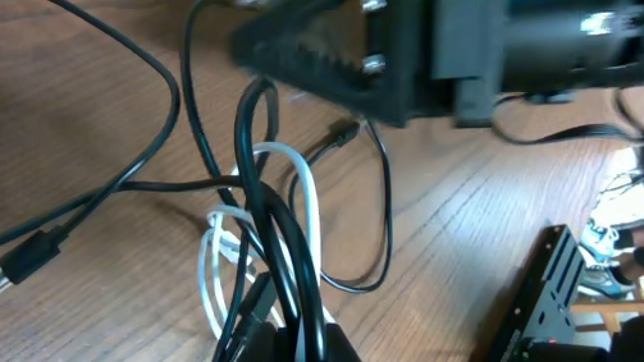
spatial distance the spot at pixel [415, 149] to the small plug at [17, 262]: 32 centimetres
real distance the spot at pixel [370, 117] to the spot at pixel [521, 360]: 32 centimetres
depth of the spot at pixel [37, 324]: 19 centimetres
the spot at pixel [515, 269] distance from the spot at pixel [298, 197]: 29 centimetres
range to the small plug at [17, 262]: 19 centimetres
